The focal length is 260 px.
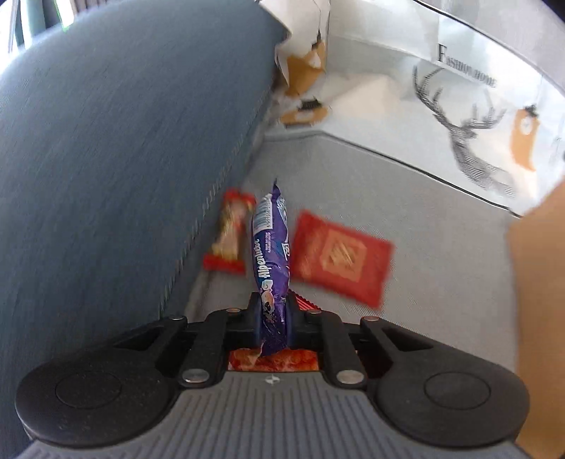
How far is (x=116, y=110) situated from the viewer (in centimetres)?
8.1

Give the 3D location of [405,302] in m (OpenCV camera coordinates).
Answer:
(0.098, 0.050, 0.177)

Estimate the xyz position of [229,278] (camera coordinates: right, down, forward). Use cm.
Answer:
(-3.3, 3.0, 18.6)

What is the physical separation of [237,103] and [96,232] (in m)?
0.150

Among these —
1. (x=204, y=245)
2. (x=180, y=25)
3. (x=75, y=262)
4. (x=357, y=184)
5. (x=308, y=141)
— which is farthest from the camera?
(x=308, y=141)

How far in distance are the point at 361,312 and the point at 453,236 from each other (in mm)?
127

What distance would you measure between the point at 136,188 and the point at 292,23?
0.221 meters

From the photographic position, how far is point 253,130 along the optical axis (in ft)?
0.794

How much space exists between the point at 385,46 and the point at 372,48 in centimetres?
2.0

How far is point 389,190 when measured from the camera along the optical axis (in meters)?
0.228

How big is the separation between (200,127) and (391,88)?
305 millimetres

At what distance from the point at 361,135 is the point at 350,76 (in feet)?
0.419

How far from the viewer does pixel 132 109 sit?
0.289 ft

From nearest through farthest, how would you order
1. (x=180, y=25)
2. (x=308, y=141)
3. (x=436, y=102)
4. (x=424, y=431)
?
(x=424, y=431), (x=180, y=25), (x=308, y=141), (x=436, y=102)

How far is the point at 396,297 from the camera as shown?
0.178 metres

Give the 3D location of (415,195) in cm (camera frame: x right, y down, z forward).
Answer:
(13.7, -4.0, 22.8)

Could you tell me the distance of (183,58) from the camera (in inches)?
4.38

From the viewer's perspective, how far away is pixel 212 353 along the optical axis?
2.71 inches

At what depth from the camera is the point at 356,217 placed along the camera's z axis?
8.30 inches

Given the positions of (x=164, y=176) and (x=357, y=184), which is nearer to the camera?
(x=164, y=176)

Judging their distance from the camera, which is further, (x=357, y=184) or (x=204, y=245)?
(x=357, y=184)

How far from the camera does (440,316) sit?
172mm

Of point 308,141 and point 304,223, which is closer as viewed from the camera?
point 304,223
